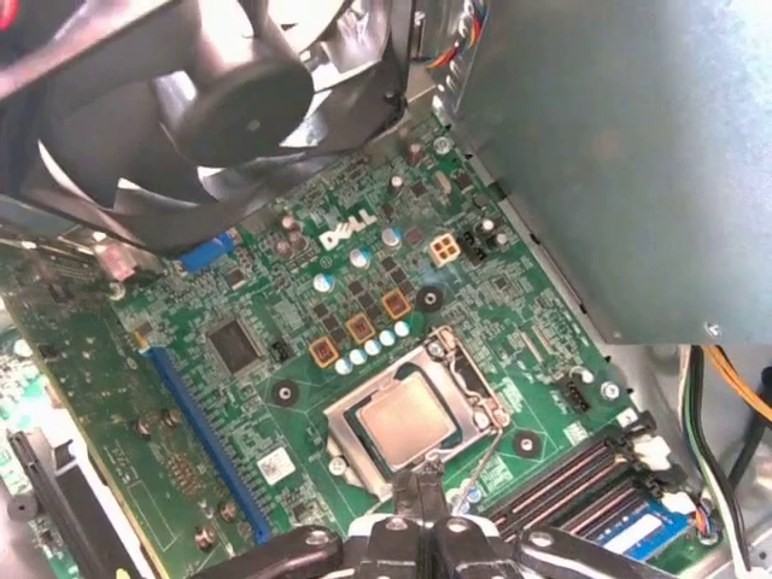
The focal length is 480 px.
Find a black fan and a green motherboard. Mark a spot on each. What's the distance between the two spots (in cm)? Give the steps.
Black fan: pixel (175, 115), depth: about 10.6 cm
Green motherboard: pixel (335, 282), depth: about 21.4 cm
Difference in the image plane: about 4.3 cm
Depth difference = 21.4 - 10.6 = 10.8 cm
Total distance = sqrt(difference in the image plane^2 + depth difference^2) = sqrt(4.3^2 + 10.8^2) = 11.6 cm
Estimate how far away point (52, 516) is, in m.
0.193
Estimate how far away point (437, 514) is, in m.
0.124
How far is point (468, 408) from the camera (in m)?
0.206
